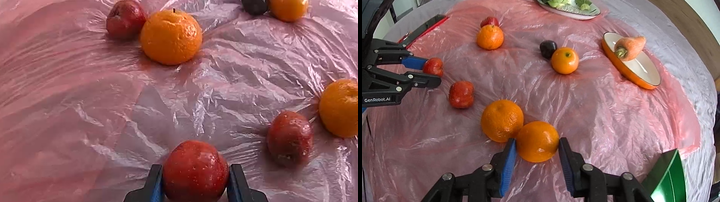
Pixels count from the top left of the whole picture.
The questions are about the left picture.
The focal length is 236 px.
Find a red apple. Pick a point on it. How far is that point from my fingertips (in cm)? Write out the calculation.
Where the fingertips would meet: pixel (192, 171), depth ≈ 13.1 cm
Red apple: pixel (195, 173), depth ≈ 10.2 cm
Forward = object depth - fingertip depth = 10.2 - 13.1 = -2.9 cm
Right of the fingertips ≈ 0.1 cm
Down from the fingertips ≈ -0.7 cm
Straight-line distance = sqrt(forward^2 + right^2 + down^2) = sqrt((-2.9)^2 + 0.1^2 + (-0.7)^2) = 3.0 cm
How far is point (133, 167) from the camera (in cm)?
12.5
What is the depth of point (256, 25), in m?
0.194
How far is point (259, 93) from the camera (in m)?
0.160
